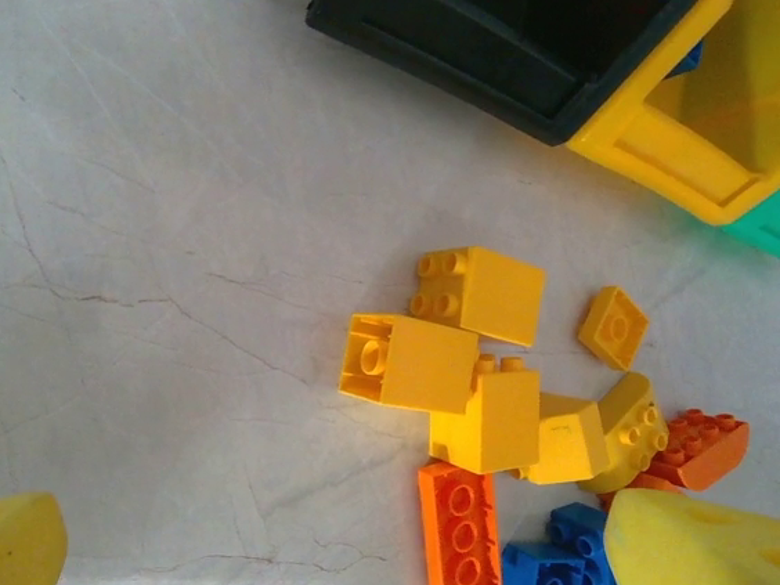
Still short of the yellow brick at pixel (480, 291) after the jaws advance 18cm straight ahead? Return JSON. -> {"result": false}
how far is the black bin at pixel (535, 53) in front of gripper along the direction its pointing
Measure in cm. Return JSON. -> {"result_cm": 15.1}
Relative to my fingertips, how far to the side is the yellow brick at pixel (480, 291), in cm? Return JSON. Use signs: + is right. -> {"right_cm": 5.6}
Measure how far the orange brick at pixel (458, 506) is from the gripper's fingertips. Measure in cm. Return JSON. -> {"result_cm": 15.3}
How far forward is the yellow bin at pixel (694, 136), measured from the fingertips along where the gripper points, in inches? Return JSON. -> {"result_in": 7.1}
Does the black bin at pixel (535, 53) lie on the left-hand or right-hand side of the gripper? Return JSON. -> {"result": "right"}
